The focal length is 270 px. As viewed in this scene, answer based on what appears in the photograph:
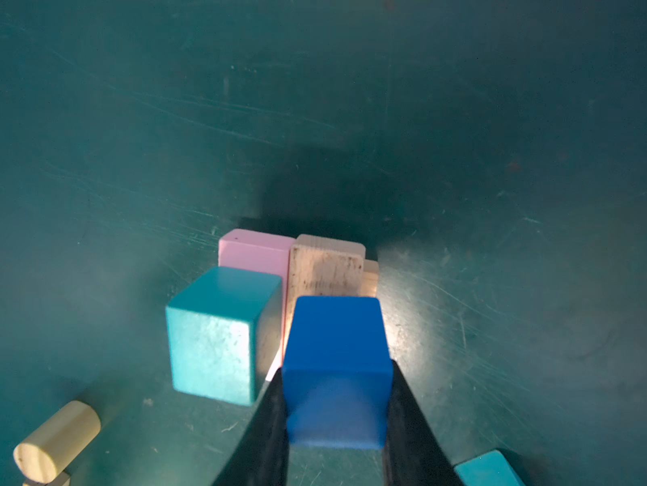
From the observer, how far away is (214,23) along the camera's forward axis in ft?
0.365

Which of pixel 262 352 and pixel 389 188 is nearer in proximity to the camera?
pixel 262 352

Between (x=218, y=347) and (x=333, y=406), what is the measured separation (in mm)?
39

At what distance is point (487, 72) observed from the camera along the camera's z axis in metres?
0.101

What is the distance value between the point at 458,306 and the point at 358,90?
103mm

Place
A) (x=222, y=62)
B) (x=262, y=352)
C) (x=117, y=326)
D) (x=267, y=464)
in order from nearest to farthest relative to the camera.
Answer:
(x=267, y=464), (x=262, y=352), (x=222, y=62), (x=117, y=326)

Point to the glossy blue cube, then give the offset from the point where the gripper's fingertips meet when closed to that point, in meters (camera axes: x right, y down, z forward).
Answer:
(336, 336), offset (0.004, -0.018, -0.015)

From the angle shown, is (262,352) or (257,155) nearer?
(262,352)

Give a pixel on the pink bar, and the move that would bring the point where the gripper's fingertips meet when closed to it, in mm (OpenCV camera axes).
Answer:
(256,252), offset (-26, -41, 11)

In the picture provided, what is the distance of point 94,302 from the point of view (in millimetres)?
170

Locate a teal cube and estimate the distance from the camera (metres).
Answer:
[220,332], 0.086 metres

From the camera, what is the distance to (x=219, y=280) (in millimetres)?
101

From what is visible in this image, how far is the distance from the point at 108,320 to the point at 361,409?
17.2 cm

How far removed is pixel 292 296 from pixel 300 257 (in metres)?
0.017

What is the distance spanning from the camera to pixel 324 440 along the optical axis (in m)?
0.079

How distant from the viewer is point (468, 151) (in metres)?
0.110

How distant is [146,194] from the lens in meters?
0.141

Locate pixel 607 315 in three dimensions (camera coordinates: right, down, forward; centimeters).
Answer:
(12.6, 3.0, 12.1)

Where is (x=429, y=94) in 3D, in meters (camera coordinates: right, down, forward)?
(0.043, -0.056, 0.106)

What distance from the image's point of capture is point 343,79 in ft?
0.360
